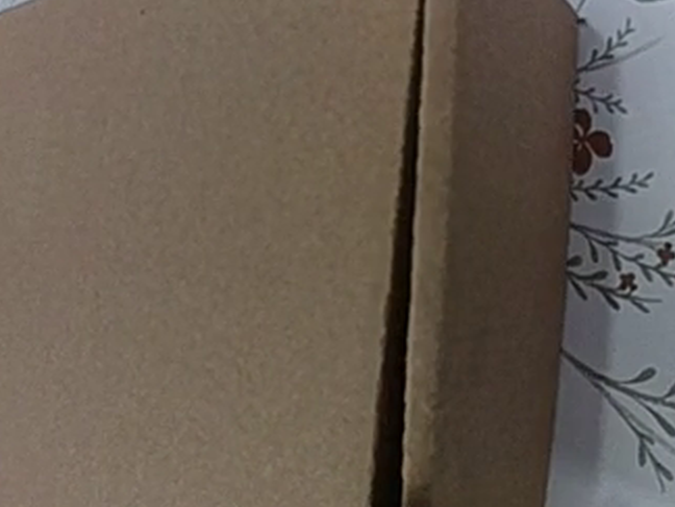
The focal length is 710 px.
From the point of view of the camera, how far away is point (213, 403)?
0.398ft

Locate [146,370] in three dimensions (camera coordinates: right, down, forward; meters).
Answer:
(-0.037, 0.023, 0.133)

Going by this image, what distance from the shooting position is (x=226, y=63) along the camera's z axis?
0.406ft

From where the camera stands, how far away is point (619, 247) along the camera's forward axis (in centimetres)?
13.8

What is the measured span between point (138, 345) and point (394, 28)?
77 millimetres

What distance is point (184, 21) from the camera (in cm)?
13.3

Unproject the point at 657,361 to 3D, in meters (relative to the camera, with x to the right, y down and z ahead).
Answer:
(0.063, 0.023, 0.132)

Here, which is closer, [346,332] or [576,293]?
[346,332]

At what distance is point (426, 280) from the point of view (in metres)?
0.10

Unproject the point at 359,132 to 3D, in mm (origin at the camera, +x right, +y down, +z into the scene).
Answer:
(3, -18, 105)

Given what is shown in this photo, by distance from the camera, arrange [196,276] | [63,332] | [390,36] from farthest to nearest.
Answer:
[63,332] > [196,276] > [390,36]

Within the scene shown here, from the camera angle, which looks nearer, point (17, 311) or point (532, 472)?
point (532, 472)

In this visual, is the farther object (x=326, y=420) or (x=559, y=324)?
(x=559, y=324)

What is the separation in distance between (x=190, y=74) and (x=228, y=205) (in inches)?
1.12

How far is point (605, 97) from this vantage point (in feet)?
0.46

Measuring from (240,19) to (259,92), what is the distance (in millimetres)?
16

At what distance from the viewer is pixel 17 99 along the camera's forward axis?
175mm

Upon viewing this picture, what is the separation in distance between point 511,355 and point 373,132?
47 mm

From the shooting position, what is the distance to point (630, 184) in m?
0.14

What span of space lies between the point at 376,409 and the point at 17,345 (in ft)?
0.35

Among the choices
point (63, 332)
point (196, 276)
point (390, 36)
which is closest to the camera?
point (390, 36)

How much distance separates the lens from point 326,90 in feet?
0.36

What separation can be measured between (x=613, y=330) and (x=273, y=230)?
73mm
